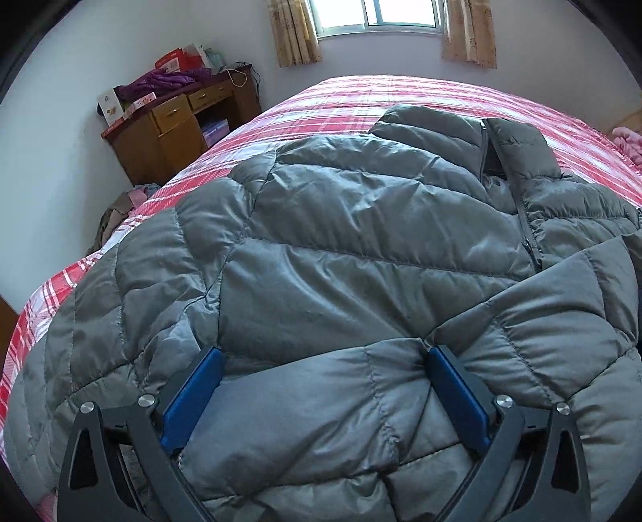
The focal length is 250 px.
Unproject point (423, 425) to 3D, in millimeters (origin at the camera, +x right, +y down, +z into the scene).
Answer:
(36, 54, 74)

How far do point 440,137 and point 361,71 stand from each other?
179.9 centimetres

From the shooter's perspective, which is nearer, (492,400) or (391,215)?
(492,400)

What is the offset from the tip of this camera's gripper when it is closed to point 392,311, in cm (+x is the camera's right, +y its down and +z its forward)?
(3.0, -2.0, -2.3)

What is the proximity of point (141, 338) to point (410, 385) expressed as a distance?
0.421ft

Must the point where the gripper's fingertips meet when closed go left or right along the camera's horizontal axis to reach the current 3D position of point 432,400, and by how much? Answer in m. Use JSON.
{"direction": "right", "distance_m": 0.043}

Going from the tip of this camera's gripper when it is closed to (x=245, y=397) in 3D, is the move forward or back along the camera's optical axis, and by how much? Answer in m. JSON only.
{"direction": "back", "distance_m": 0.048}

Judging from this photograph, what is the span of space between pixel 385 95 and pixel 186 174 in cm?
45.6

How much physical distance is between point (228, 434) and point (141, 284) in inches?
3.90

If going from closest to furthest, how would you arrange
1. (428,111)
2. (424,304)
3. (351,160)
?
1. (424,304)
2. (351,160)
3. (428,111)

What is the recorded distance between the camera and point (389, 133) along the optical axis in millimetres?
196

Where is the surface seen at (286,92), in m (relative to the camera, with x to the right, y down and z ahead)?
(-0.309, -1.495, 1.583)

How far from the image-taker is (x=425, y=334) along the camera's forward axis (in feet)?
0.344

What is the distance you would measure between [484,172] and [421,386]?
191 mm

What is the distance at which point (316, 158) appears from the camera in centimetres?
16.3

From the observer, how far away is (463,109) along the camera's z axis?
347 millimetres

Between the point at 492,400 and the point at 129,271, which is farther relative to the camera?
the point at 129,271

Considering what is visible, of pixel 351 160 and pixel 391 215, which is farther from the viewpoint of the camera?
pixel 351 160

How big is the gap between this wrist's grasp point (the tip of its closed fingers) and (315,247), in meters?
0.051

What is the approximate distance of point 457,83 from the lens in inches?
25.19

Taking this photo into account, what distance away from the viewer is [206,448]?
64mm

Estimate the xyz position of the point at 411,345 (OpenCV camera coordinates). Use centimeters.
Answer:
(3.7, 2.8, 9.8)

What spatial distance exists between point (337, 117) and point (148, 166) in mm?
1400

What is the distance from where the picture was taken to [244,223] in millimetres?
138

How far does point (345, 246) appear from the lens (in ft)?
0.396

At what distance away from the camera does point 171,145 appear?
3.403 feet

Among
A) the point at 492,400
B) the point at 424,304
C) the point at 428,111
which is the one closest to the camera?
the point at 492,400
